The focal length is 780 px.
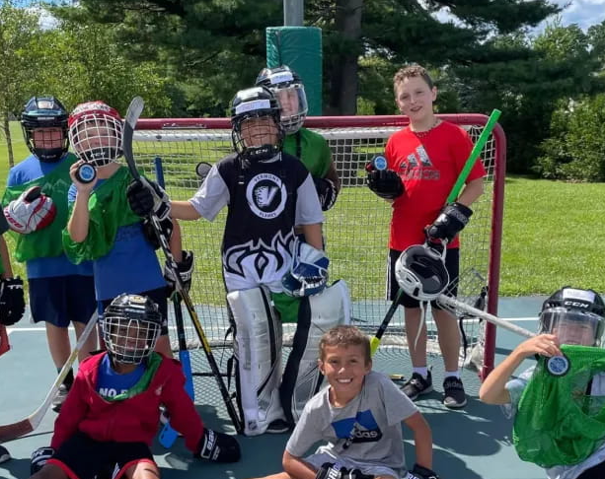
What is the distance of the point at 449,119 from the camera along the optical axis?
14.7 feet

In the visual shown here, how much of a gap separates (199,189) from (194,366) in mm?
1641

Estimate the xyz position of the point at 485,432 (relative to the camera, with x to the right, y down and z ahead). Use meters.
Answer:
(0.93, 0.98, 3.88)

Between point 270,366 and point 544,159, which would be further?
point 544,159

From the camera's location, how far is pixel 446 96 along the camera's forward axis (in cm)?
1972

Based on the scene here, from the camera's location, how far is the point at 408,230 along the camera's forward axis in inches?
161

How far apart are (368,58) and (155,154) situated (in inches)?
537

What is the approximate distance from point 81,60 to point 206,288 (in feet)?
35.3

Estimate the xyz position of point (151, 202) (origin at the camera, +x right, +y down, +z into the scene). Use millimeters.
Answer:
(-658, -159, 3429)

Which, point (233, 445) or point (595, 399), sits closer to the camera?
point (595, 399)

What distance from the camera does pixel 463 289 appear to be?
5.12m

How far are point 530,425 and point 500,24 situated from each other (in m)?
14.4

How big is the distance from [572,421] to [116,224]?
2.16 meters

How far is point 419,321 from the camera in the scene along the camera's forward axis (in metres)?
4.26

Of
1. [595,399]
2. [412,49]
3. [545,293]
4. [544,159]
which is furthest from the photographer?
[544,159]

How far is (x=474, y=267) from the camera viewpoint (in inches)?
199

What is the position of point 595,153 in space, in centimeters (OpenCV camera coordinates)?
(729, -215, 1923)

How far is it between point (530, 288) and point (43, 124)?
190 inches

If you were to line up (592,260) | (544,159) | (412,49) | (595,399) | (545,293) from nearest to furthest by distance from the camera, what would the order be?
(595,399) < (545,293) < (592,260) < (412,49) < (544,159)

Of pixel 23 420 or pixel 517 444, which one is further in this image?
pixel 23 420

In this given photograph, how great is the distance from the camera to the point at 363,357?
3.01 m

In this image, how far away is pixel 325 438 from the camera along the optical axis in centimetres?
316

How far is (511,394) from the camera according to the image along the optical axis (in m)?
2.96
